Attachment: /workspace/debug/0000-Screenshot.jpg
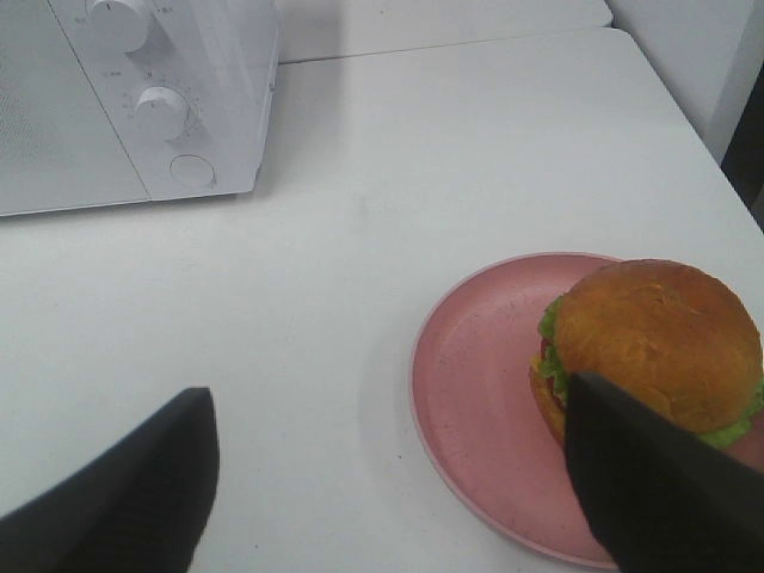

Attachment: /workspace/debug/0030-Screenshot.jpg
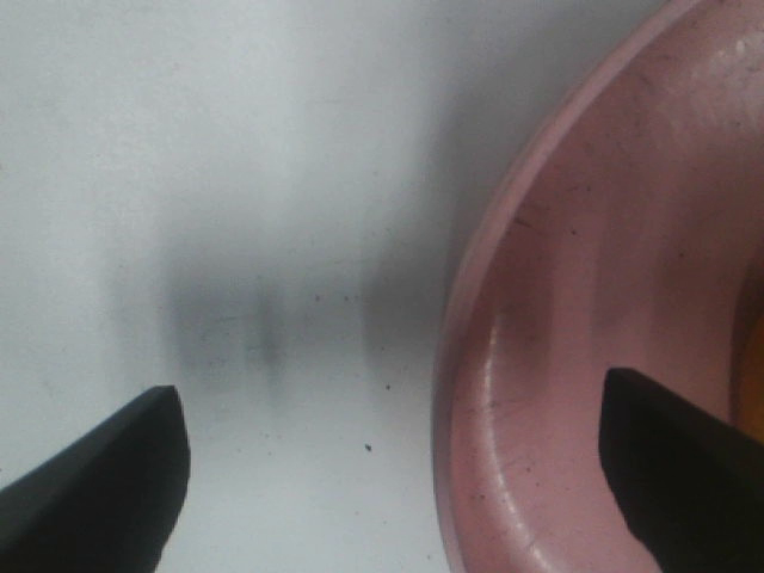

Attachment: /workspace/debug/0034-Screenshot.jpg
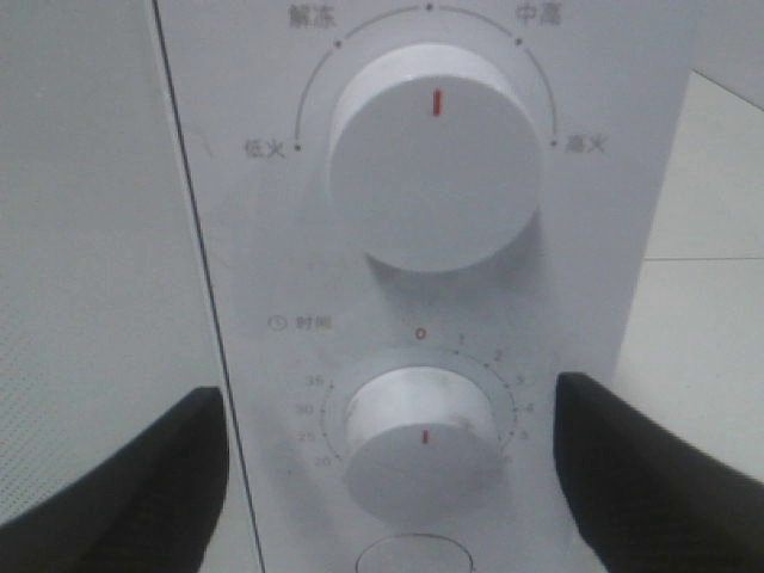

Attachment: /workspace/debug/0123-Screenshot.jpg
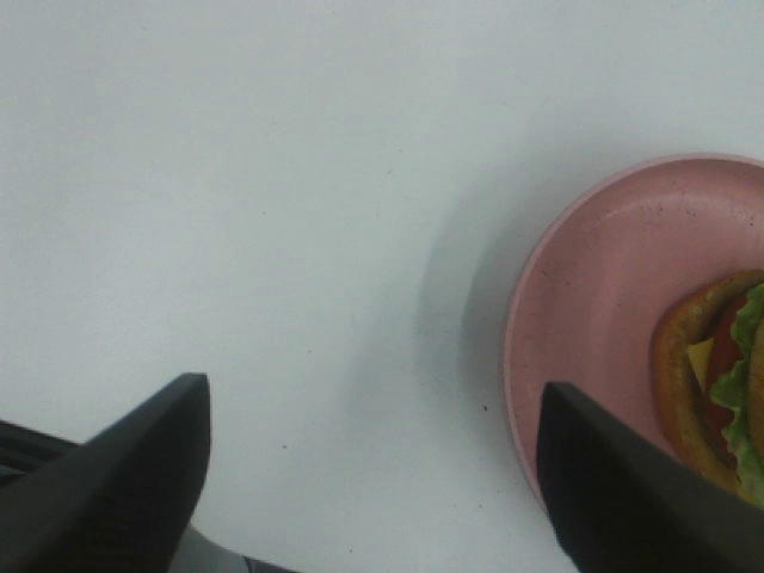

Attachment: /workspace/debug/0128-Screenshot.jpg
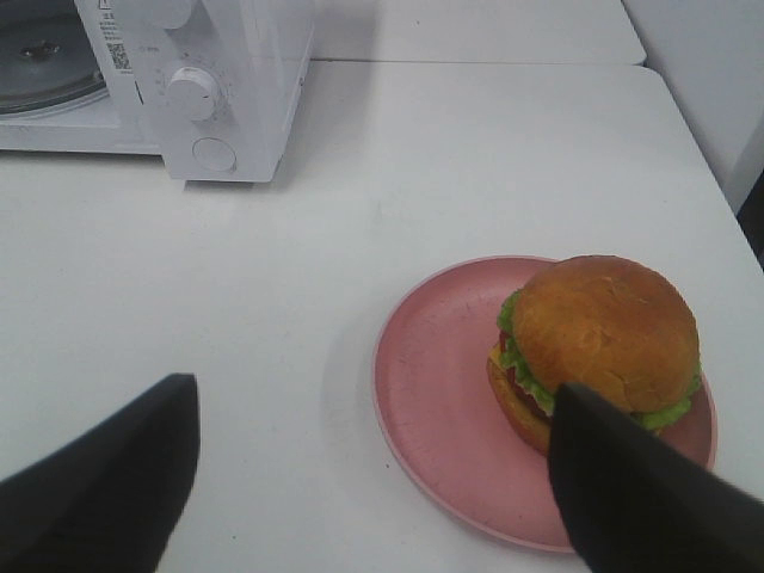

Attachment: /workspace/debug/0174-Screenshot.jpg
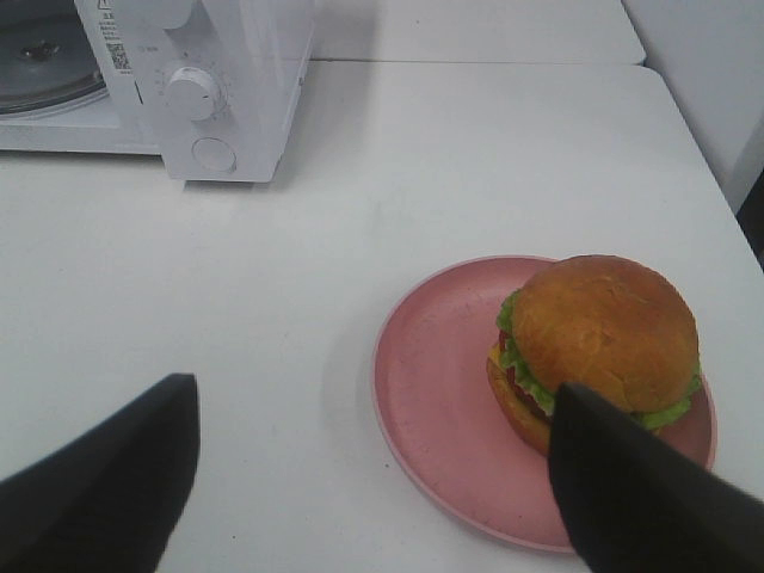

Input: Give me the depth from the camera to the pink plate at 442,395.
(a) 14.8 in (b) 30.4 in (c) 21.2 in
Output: a
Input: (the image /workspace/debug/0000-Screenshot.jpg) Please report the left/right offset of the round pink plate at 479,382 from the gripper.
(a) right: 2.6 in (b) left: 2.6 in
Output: a
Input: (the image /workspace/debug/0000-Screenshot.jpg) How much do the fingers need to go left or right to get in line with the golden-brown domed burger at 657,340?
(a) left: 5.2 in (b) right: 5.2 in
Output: b
